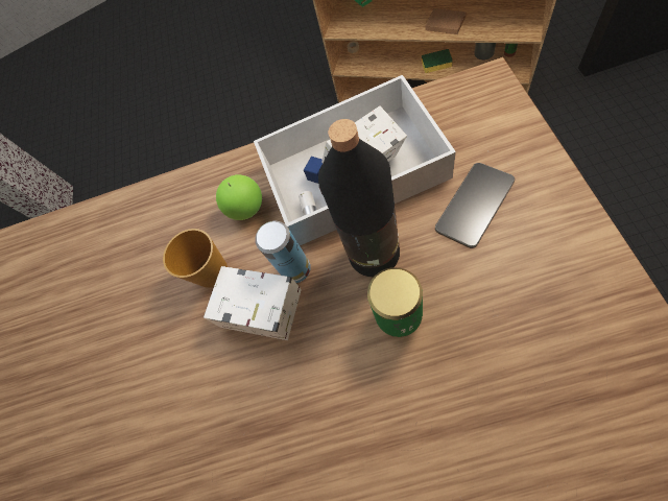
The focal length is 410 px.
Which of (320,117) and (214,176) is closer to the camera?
(320,117)

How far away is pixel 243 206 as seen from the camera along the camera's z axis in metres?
0.723

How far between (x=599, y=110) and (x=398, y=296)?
160.0 centimetres

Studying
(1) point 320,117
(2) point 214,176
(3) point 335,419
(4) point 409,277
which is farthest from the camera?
(2) point 214,176

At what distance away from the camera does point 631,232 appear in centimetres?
142.3

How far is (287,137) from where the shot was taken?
77.3cm

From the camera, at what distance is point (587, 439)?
0.534m

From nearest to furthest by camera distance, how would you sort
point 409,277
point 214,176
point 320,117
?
point 409,277, point 320,117, point 214,176

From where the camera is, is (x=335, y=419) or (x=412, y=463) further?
(x=335, y=419)

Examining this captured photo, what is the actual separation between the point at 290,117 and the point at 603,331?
5.465ft

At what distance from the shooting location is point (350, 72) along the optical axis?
1.739 meters

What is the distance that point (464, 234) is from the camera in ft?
2.213

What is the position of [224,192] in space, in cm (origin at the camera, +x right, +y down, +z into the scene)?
(-19.2, -10.2, 72.1)

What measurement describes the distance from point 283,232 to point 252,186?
0.585 ft

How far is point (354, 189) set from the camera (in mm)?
462

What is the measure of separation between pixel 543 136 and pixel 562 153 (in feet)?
0.156

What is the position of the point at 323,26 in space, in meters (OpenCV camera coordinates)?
(-0.042, -0.853, 1.565)

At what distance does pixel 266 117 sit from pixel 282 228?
5.022ft

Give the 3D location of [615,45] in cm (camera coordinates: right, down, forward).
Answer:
(110.0, -80.2, 160.6)

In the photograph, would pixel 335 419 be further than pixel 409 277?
Yes

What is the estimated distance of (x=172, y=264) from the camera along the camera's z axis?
27.10 inches

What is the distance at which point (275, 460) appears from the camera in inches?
23.43

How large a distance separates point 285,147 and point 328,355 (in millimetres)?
402
